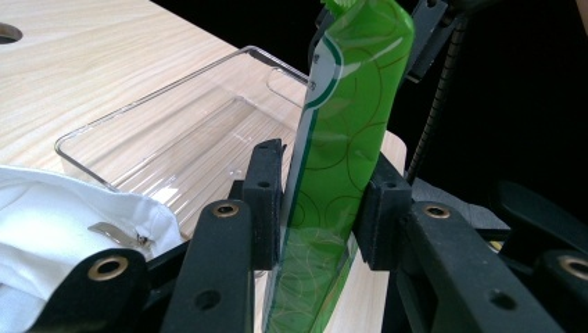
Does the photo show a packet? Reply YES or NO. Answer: YES
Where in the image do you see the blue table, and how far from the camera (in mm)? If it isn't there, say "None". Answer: None
